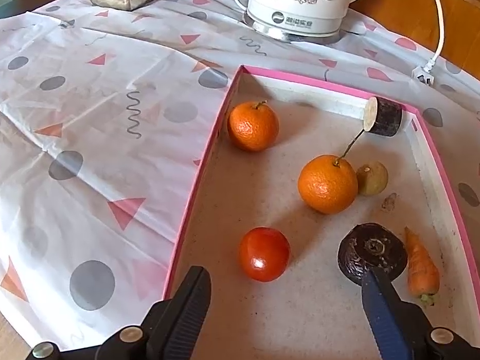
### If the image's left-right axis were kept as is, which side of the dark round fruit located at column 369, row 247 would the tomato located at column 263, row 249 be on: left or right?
left

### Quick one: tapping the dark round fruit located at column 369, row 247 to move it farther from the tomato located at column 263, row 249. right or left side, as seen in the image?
left

